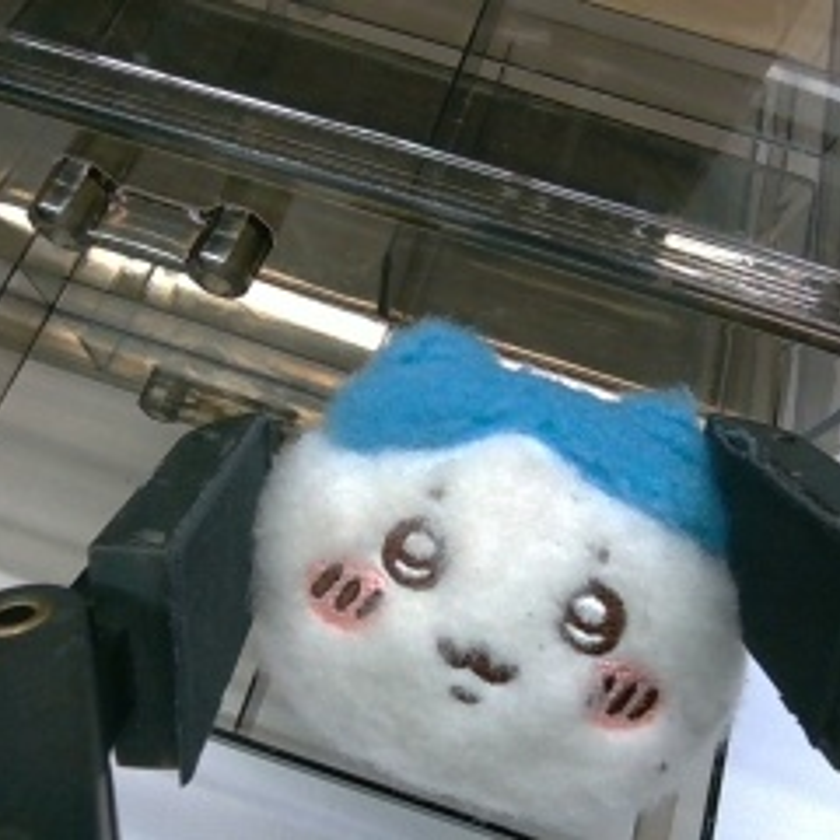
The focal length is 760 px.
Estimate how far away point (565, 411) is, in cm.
7.8
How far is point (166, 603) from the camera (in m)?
0.064
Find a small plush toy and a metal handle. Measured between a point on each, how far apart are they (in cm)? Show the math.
Small plush toy: pixel (498, 649), depth ≈ 7.0 cm
Metal handle: pixel (211, 243), depth ≈ 11.1 cm
Difference across the image ≈ 6.0 cm
Depth difference = 11.1 - 7.0 = 4.1 cm
Total distance = √(difference across the image² + depth difference²) = √(6.0² + 4.1²) = 7.3 cm
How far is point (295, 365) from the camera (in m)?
0.162
